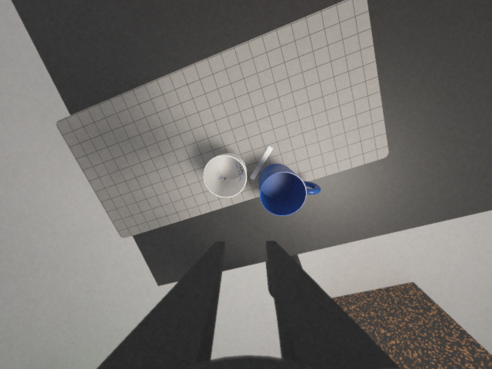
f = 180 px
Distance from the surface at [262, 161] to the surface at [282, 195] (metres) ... 0.080 m
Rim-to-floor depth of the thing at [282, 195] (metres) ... 0.077 m
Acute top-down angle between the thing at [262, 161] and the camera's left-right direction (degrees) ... 60°
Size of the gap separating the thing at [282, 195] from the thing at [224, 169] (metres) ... 0.025 m
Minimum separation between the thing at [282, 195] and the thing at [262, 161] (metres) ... 0.005 m
